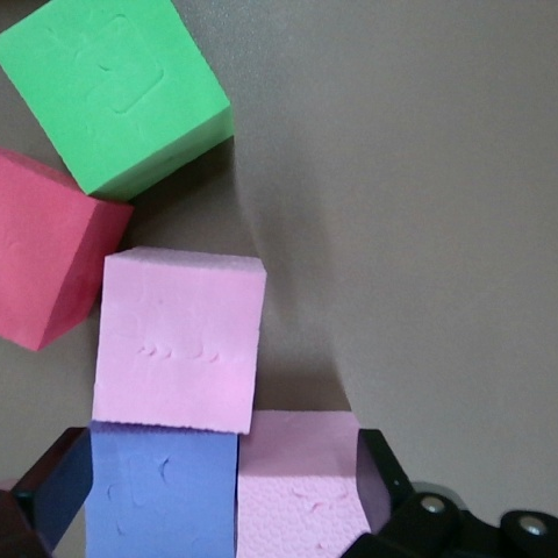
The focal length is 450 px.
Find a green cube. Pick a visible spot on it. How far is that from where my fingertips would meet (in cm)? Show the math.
Where the fingertips would meet: pixel (224, 454), depth ~ 16.4 cm
Green cube: pixel (117, 84), depth ~ 15.3 cm
Forward = object depth - fingertip depth = 15.3 - 16.4 = -1.1 cm
Right of the fingertips ~ -3.6 cm
Down from the fingertips ~ -13.1 cm
Straight-line distance = sqrt(forward**2 + right**2 + down**2) = sqrt((-1.1)**2 + (-3.6)**2 + (-13.1)**2) = 13.6 cm
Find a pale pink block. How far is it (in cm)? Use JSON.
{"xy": [299, 502], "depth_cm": 17.7}
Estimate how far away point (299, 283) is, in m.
0.23
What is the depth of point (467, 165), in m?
0.22
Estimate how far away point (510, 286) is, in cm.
23.1
